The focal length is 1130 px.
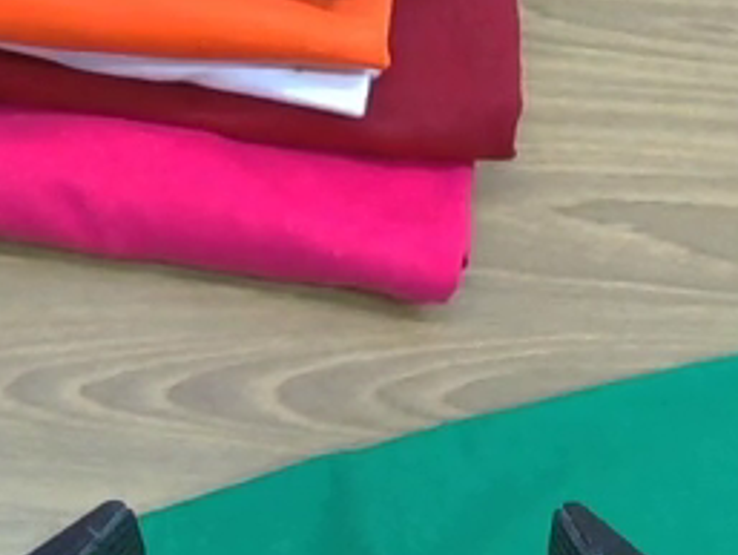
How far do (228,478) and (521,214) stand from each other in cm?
14.7

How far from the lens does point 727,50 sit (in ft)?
1.538

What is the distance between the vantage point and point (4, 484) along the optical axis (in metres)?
0.346

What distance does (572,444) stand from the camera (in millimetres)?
376

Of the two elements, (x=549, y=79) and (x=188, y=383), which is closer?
(x=188, y=383)

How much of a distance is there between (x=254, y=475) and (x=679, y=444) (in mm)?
146

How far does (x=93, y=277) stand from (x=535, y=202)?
0.532 ft

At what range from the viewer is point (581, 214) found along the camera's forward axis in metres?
0.422

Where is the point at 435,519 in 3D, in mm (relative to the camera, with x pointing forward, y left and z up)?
(356, -21, -78)

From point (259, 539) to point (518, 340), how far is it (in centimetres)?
11.6

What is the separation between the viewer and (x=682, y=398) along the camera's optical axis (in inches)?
15.36

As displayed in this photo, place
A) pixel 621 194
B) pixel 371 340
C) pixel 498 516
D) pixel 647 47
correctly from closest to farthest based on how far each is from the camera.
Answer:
pixel 498 516
pixel 371 340
pixel 621 194
pixel 647 47

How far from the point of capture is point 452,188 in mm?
387

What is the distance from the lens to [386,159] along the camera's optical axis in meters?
0.392

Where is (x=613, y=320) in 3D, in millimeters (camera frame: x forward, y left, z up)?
(404, -88, -16)

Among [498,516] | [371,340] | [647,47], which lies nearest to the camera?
[498,516]

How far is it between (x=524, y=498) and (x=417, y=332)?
0.225ft

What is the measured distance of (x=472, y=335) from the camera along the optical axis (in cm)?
39.3

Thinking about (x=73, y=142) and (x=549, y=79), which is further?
(x=549, y=79)

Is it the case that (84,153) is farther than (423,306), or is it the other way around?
(423,306)

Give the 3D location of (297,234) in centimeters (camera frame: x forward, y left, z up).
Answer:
(36.6, 2.3, 1.3)

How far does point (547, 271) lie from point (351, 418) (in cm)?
9.3

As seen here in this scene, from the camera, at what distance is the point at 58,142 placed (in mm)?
367
